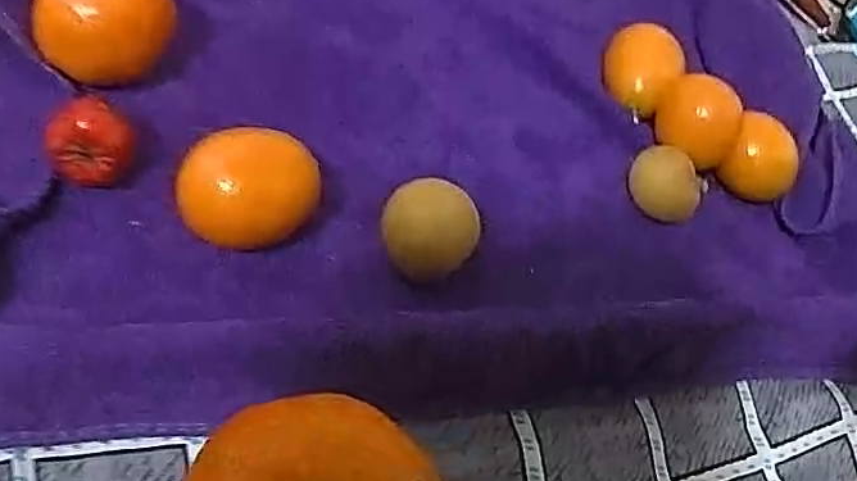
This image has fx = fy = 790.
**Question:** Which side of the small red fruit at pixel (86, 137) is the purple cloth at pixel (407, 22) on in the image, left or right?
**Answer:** Right

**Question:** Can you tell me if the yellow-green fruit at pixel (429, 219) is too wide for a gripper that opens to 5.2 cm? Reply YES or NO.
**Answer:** NO

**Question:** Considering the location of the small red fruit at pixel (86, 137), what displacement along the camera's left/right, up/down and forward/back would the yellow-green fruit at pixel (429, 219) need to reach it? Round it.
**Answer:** Left 9 cm, up 2 cm and back 1 cm

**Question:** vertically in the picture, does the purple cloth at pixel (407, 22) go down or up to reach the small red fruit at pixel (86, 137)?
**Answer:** Down

